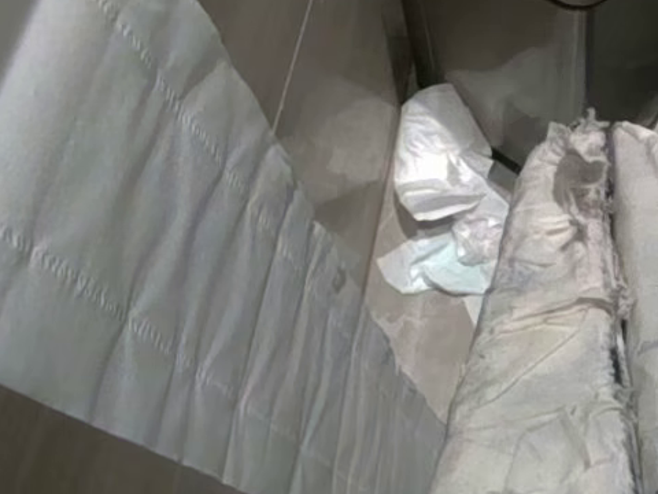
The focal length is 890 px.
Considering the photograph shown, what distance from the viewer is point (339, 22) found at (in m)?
0.68

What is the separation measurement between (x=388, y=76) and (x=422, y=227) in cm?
14.6

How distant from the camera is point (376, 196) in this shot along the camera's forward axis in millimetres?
827

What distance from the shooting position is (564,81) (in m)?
0.65

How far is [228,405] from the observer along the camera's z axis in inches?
10.73

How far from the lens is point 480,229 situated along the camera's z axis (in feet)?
2.62

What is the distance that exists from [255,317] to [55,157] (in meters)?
0.11

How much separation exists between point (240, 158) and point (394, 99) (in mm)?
613

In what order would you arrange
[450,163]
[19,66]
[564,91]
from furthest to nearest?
[450,163] > [564,91] > [19,66]

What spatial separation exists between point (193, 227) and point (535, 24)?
0.43 metres

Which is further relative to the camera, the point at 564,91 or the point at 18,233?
the point at 564,91

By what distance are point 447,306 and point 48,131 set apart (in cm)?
63.8

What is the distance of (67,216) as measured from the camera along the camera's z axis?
19.3 cm

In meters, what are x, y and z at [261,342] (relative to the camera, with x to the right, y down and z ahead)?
(-0.020, 0.030, 0.291)

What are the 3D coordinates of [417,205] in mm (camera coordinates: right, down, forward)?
(84, -39, 821)

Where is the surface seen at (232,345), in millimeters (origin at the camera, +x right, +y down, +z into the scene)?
(-26, 28, 272)

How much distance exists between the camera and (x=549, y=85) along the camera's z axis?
673mm

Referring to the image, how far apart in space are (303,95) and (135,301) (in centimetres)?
41.7

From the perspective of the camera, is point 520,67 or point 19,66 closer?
point 19,66

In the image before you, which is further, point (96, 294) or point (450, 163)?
point (450, 163)

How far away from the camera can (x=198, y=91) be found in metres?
0.24

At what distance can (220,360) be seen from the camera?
266 millimetres

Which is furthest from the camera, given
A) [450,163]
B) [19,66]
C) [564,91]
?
[450,163]
